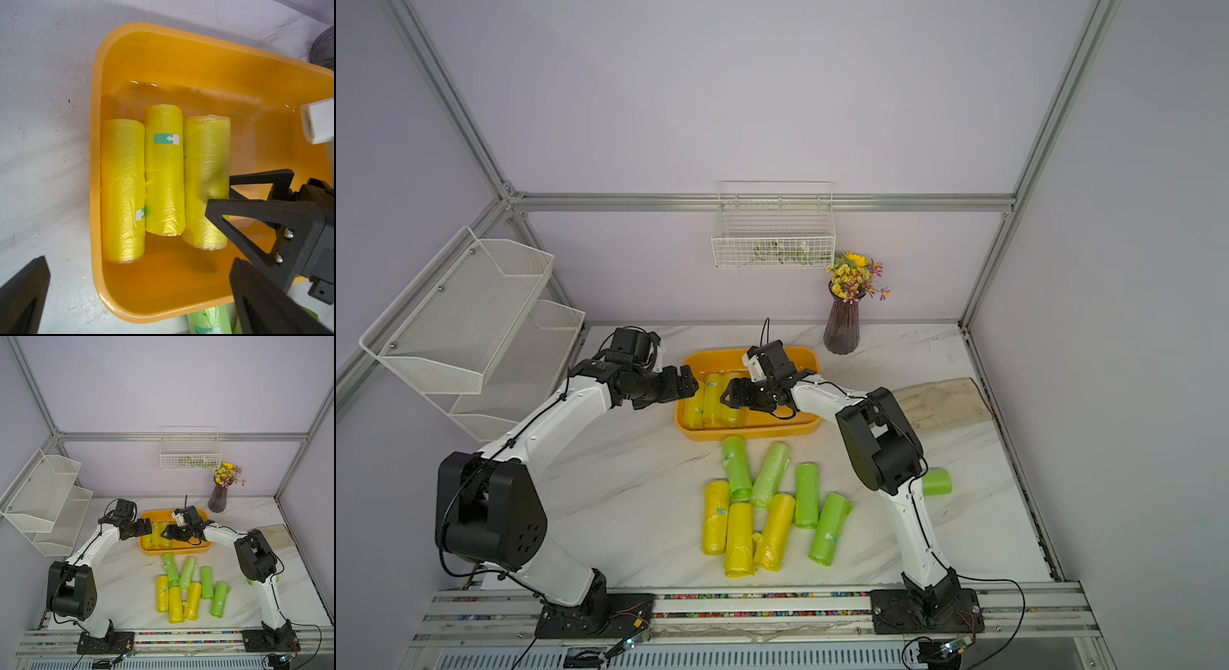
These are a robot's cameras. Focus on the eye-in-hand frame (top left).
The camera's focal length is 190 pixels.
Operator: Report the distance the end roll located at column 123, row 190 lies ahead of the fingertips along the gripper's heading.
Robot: Estimated 8cm.
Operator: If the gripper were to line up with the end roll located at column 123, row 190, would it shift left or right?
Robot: It's left for the end roll located at column 123, row 190.
